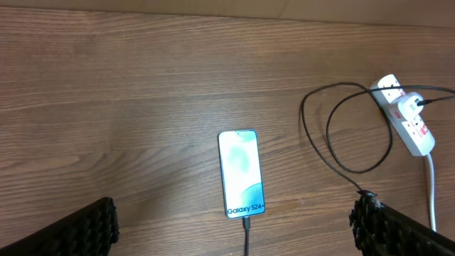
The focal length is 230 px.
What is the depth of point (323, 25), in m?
0.539
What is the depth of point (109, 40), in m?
0.410
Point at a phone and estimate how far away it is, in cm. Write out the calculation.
Pixel: (237, 141)
Edges: (236, 131), (246, 215)
Span in pixels = √((246 - 236)² + (215 - 131)²) = 85 px
Physical span ≈ 15.7 cm
Depth = focal length × physical span / span in pixels = 230 × 15.7 / 85 = 42.5 cm
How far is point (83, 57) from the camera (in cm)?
39.5
